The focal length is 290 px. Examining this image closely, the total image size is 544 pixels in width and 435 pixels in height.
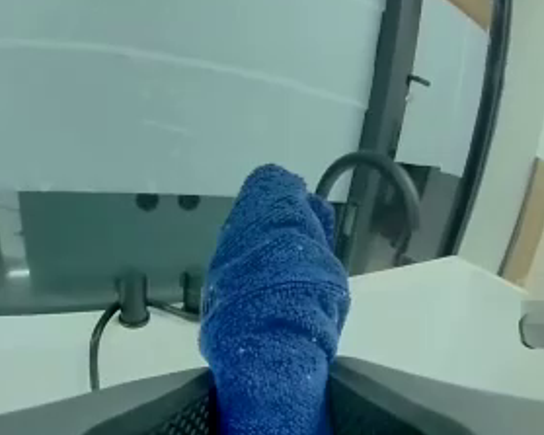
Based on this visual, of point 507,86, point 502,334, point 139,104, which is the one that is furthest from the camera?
point 507,86

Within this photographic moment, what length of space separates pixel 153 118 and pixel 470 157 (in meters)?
1.629

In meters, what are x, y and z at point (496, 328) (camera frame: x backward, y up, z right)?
(-0.538, -0.244, 0.496)

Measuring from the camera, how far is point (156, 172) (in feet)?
2.626

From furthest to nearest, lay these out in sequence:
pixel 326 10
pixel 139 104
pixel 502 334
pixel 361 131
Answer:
pixel 361 131
pixel 326 10
pixel 139 104
pixel 502 334

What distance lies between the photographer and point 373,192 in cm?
114.3

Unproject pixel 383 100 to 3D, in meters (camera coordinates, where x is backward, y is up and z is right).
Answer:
(-1.019, 0.435, 0.412)

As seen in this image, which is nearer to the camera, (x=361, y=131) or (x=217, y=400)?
(x=217, y=400)

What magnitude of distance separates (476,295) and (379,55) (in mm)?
887

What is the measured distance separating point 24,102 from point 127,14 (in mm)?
343

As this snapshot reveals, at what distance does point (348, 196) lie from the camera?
3.867 ft

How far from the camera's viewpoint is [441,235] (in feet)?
5.200

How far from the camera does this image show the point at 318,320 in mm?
93

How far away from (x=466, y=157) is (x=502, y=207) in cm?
36.0

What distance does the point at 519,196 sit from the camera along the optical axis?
1356mm

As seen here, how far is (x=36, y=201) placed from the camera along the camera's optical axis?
0.675m

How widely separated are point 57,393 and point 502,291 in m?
1.018

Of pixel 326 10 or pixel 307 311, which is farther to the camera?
pixel 326 10

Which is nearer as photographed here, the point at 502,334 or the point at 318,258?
the point at 318,258

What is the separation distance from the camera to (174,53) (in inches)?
28.05

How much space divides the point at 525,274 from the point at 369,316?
6.298ft

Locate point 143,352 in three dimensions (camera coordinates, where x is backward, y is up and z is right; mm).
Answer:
(-382, -195, -186)

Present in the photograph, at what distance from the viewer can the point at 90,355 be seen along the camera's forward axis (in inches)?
13.08
